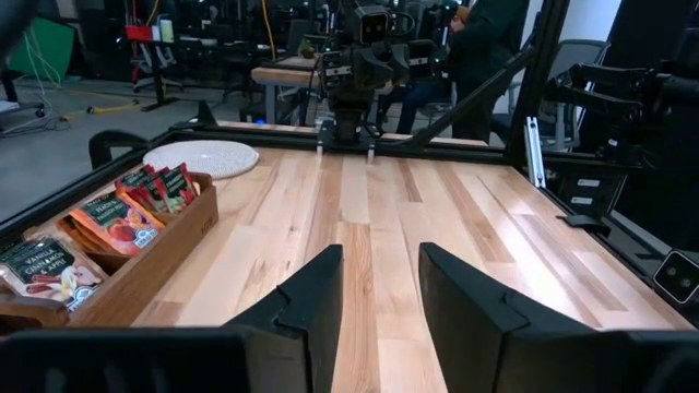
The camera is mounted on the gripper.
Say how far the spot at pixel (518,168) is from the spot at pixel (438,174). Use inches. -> My estimate is 8.0 inches.
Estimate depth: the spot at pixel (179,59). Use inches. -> 134.1 inches or so.
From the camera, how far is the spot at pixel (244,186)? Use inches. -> Around 22.1 inches.
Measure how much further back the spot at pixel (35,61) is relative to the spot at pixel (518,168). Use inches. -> 83.1 inches behind.
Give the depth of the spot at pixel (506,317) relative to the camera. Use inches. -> It's about 2.5 inches away.
